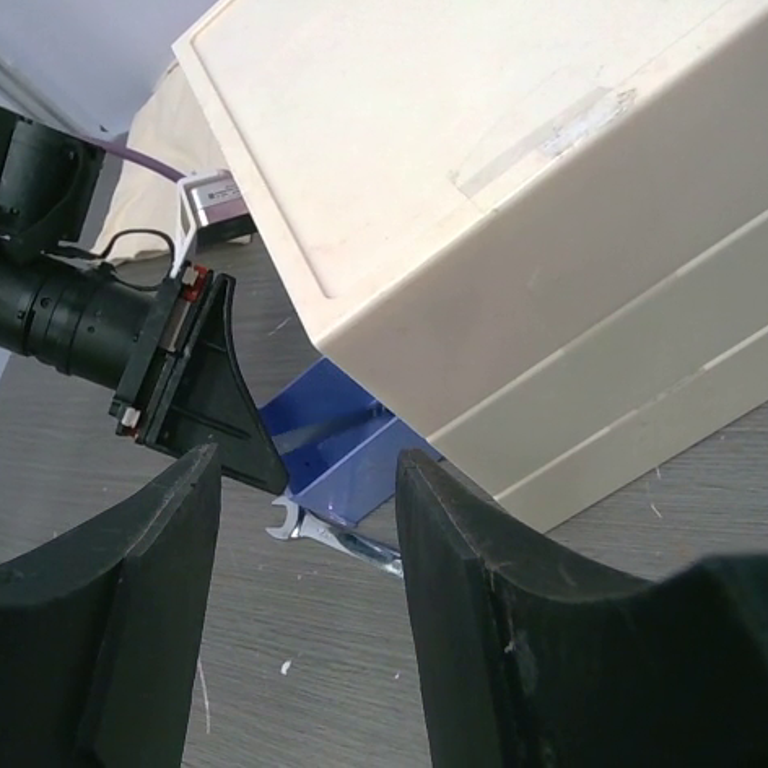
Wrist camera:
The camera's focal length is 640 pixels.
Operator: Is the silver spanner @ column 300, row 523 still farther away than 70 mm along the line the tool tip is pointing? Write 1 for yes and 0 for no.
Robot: 1
